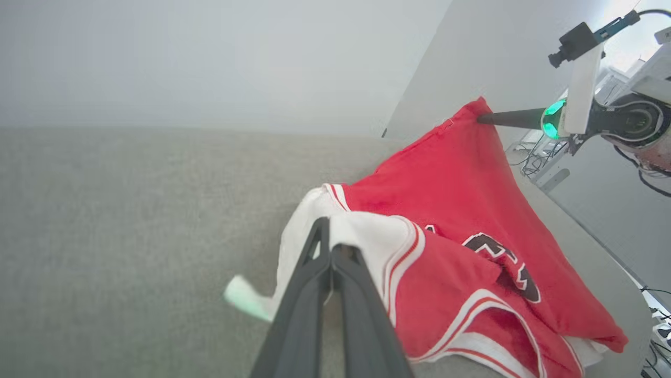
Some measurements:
Question: The point at (x=171, y=363) or the point at (x=202, y=284), farther from camera? Answer in a sentence.
Answer: Of the point at (x=171, y=363) and the point at (x=202, y=284), the more distant from the viewpoint is the point at (x=202, y=284).

Question: Judging from the image, how far is the point at (x=494, y=336) from the point at (x=84, y=45) in millimetres? Answer in a sentence.
Answer: A string stretched from the point at (x=494, y=336) to the point at (x=84, y=45) would measure 578 mm.

Question: what's the real distance the point at (x=221, y=229) to the point at (x=171, y=363)
Use millimetres. Answer in a sentence.
Answer: Between the point at (x=221, y=229) and the point at (x=171, y=363), the distance is 97 mm.

Question: Which one is less deep in the scene, the point at (x=230, y=237) or the point at (x=84, y=45)? Answer in a sentence.
Answer: For the point at (x=230, y=237) versus the point at (x=84, y=45), closer to the camera is the point at (x=230, y=237).

Question: What distance is the point at (x=494, y=336) from the camera at in millimetres? Answer in a sentence.
Answer: Measured from the camera, the point at (x=494, y=336) is 208 mm away.

Question: Could you figure out which of the point at (x=237, y=148) and the point at (x=221, y=229) is farther away? Answer in a sentence.
Answer: Of the point at (x=237, y=148) and the point at (x=221, y=229), the one with the larger depth is the point at (x=237, y=148).

Question: need distance the point at (x=237, y=148) to the point at (x=230, y=237)
Use millimetres. Answer in a sentence.
Answer: The distance separating the point at (x=237, y=148) and the point at (x=230, y=237) is roughly 125 mm.

